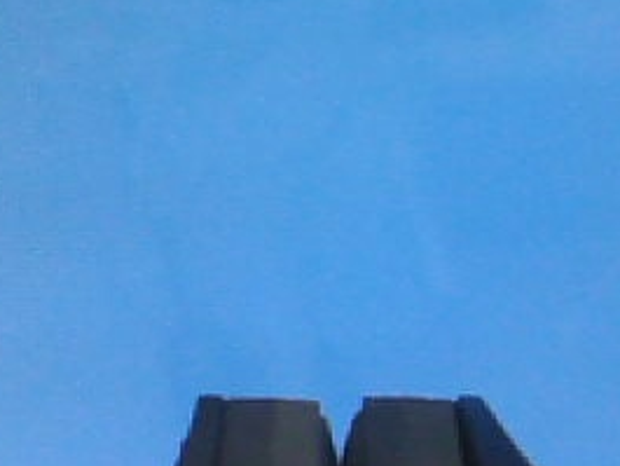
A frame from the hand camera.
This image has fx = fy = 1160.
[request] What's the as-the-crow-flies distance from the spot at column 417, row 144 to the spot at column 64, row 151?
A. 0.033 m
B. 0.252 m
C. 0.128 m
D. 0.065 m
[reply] C.
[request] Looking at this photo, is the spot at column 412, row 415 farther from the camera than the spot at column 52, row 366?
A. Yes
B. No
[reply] B.
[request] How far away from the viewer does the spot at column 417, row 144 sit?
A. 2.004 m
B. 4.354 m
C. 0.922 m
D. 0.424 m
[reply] D.
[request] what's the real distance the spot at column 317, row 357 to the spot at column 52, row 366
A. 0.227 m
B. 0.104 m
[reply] B.
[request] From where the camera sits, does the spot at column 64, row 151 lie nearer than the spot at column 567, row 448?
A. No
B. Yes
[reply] B.
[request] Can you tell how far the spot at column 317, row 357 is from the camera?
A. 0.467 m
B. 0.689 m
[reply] A.
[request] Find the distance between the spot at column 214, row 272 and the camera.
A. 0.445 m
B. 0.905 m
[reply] A.
